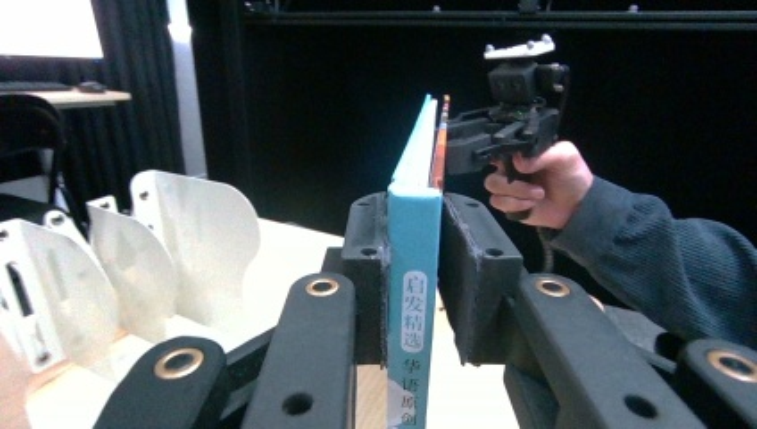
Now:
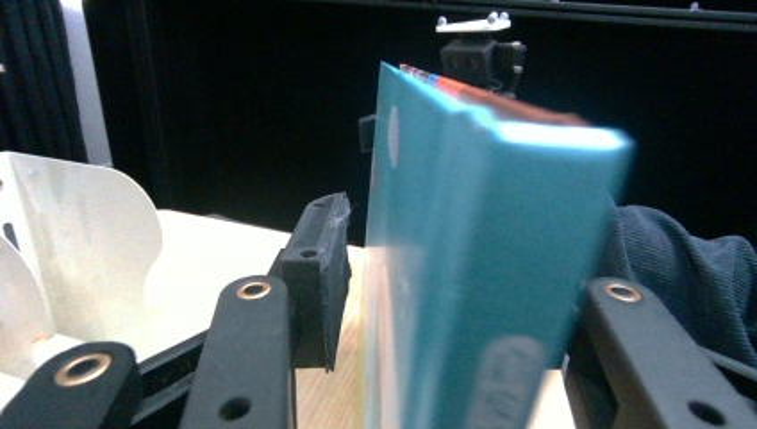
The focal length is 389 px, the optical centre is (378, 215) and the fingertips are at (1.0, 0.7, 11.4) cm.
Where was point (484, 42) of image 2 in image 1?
[526, 65]
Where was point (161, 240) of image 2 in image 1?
[259, 242]
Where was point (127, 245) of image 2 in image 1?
[230, 245]
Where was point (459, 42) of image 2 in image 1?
[505, 65]
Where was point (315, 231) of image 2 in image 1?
[367, 229]
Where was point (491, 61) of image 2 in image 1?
[533, 82]
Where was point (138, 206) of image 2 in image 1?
[241, 213]
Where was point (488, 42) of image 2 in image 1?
[529, 65]
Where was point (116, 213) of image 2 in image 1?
[223, 219]
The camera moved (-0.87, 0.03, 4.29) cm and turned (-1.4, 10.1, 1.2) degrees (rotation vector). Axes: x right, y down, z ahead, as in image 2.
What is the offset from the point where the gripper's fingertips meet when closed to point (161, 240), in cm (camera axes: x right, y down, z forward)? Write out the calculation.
Same point in image 1: (259, 242)
Lens distortion: small, but the shift is too small to rely on once the turn is undone
Estimated depth ~ 28.0 cm
Right of the camera ~ -15.8 cm
Down from the camera ~ 1.8 cm
From the fingertips = (right, down, depth) - fingertips = (-15.8, 1.8, 28.0) - (1.0, 0.7, 11.4) = (-16.8, 1.1, 16.6) cm
Would closing now pinch that exact spot? no
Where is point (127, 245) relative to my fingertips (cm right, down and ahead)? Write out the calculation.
Same point in image 1: (230, 245)
Lens distortion: small, but the shift is too small to rely on once the turn is undone
Estimated depth ~ 29.1 cm
Right of the camera ~ -19.0 cm
Down from the camera ~ 2.3 cm
From the fingertips = (right, down, depth) - fingertips = (-19.0, 2.3, 29.1) - (1.0, 0.7, 11.4) = (-20.0, 1.6, 17.7) cm
Would closing now pinch that exact spot? no
